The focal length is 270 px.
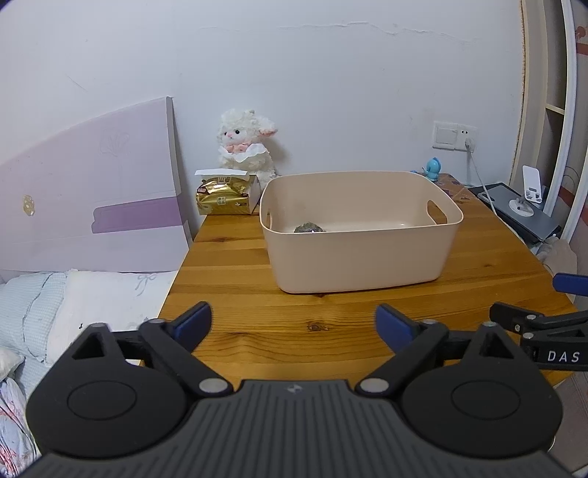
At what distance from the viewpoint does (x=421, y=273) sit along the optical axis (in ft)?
1.239

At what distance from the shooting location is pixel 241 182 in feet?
2.013

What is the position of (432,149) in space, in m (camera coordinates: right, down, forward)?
(0.437, -0.289, 0.762)

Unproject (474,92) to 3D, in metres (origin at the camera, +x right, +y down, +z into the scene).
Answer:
(0.576, -0.473, 0.644)

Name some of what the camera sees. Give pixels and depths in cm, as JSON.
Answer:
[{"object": "wooden table", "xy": [235, 279], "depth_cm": 44.4}, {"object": "gold packet", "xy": [222, 194], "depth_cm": 61.0}, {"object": "beige plastic bin", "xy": [362, 253], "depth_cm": 34.4}, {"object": "lilac headboard", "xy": [92, 191], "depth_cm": 71.5}, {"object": "white plush lamb", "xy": [245, 145], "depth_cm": 65.1}]

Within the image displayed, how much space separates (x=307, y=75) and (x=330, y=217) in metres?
0.421

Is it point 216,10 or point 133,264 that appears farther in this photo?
point 133,264

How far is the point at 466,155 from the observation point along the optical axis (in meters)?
0.766

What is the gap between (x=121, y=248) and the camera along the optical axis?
80.0cm

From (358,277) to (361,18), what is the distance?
2.238 ft

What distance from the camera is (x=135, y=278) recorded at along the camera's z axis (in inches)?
32.22

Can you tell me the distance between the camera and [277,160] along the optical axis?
78.9 cm

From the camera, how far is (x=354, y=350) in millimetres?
317

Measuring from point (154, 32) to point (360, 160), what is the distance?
740 millimetres

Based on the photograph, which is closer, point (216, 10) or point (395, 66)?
point (216, 10)

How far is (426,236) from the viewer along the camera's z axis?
331 mm

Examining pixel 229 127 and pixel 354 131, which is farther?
pixel 354 131

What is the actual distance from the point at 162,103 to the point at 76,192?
1.477 feet
